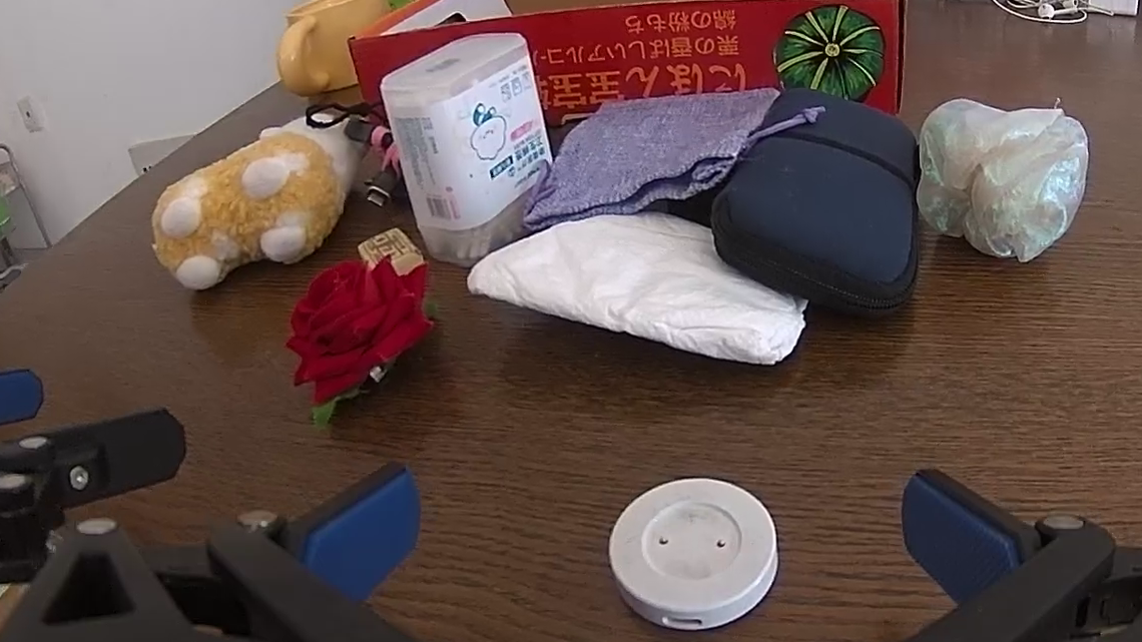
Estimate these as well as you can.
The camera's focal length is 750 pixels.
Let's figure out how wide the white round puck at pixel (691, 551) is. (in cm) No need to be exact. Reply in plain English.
To grasp the white round puck at pixel (691, 551), the gripper must open about 4 centimeters.

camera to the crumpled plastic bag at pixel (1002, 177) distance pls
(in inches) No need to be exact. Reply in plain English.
The estimated depth of the crumpled plastic bag at pixel (1002, 177) from the camera is 9 inches.

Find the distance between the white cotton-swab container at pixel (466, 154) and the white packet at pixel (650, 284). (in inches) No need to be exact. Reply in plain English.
Measured in 3D, the distance from the white cotton-swab container at pixel (466, 154) to the white packet at pixel (650, 284) is 4 inches.

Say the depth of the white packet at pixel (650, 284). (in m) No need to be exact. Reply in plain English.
Looking through the camera, the white packet at pixel (650, 284) is about 0.24 meters away.

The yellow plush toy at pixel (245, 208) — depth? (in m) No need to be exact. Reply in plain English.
The camera sees the yellow plush toy at pixel (245, 208) at a depth of 0.30 meters.

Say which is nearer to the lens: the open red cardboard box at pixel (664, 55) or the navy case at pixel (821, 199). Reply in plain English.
When the open red cardboard box at pixel (664, 55) and the navy case at pixel (821, 199) are compared by distance to the camera, the closer is the navy case.

